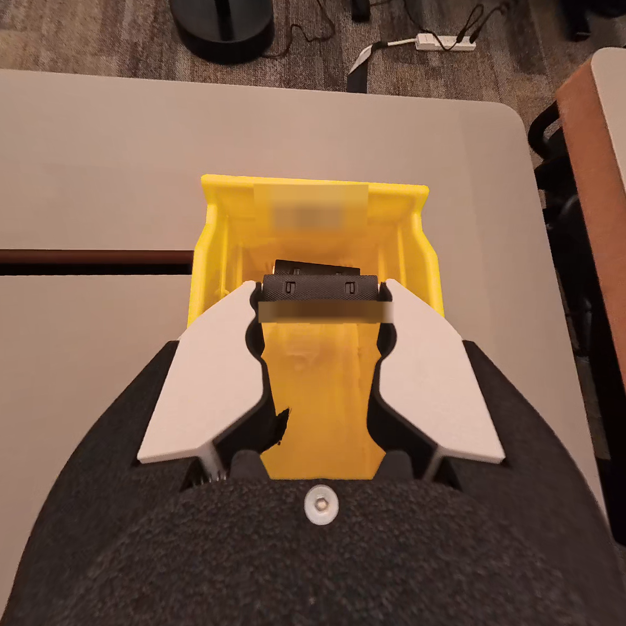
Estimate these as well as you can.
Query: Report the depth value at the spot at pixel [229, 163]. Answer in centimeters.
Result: I'd say 24.1 cm.
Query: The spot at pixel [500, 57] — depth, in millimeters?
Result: Roughly 1187 mm.
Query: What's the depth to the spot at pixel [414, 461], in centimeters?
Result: Looks like 6.8 cm.
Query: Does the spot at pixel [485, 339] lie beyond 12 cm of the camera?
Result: yes
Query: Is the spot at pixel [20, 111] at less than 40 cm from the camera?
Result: yes
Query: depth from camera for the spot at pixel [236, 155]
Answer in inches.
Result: Estimated at 9.6 in.
